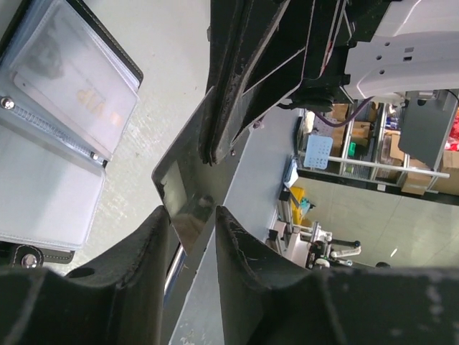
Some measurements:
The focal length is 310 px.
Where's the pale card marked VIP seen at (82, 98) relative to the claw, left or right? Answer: left
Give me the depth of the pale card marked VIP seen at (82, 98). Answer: 7.7 inches
